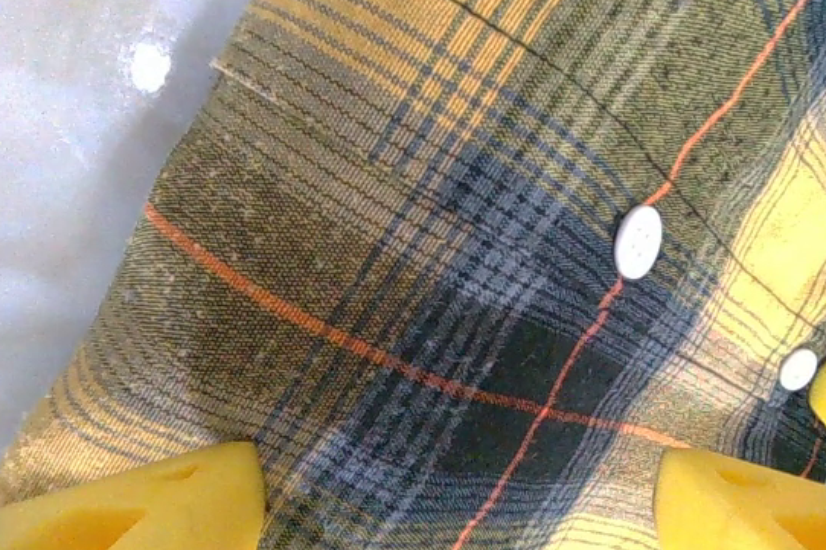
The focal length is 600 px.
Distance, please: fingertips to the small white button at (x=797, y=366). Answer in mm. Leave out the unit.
115

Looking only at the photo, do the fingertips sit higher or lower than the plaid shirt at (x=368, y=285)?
lower

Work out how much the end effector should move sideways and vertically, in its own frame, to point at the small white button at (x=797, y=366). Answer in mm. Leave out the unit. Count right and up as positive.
(92, -26)

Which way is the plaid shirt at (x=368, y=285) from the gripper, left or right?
left

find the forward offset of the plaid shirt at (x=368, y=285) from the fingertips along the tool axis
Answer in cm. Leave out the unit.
1.0

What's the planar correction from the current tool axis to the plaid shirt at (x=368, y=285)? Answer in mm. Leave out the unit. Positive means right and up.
(-14, 28)

